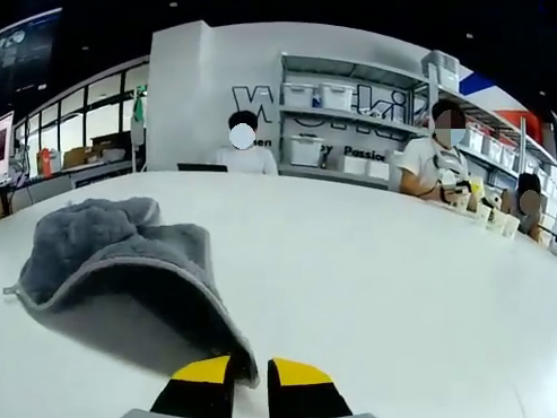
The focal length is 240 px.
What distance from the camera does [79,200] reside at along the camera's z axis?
1.967ft

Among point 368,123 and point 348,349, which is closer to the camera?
point 348,349

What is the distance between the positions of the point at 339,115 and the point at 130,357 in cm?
222.5

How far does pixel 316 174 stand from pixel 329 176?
4.65 inches

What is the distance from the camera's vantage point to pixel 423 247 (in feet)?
1.29

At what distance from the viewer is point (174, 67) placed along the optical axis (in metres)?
2.47

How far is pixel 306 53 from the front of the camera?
2.37 metres

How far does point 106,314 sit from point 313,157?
2098mm

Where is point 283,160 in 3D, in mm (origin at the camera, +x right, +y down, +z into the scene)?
(48, -460, 2253)

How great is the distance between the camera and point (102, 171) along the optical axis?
6.646 ft

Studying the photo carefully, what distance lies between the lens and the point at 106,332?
14.7 cm

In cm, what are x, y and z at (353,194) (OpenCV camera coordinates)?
(26.2, -5.4, 81.2)

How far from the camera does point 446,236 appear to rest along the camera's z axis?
1.555ft

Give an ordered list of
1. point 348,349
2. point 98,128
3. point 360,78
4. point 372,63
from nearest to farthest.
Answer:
point 348,349
point 372,63
point 360,78
point 98,128

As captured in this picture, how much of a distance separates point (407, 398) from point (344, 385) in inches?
2.07

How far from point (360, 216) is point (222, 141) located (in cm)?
240.0

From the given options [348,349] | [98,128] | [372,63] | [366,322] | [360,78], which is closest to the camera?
[348,349]

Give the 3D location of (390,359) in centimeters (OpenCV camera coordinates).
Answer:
(9.7, 11.8, 15.1)

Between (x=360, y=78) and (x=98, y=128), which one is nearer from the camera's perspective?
(x=360, y=78)

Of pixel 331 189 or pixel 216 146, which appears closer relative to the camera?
pixel 331 189

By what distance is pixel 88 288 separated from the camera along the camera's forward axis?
18.6cm

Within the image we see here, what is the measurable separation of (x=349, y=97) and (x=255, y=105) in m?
1.09

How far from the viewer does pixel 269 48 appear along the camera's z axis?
2377 mm
